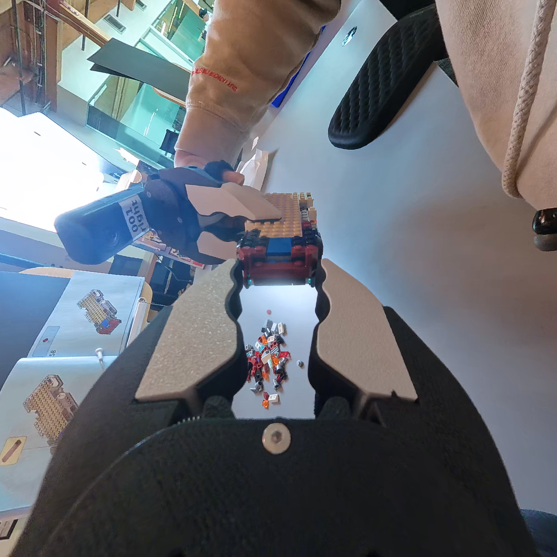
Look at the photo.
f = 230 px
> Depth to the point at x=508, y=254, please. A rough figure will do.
17cm
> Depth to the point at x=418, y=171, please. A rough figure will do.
25cm
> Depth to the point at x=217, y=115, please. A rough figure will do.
27cm
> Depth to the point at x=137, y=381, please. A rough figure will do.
6cm
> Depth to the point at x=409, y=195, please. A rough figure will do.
26cm
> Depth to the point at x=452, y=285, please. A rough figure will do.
20cm
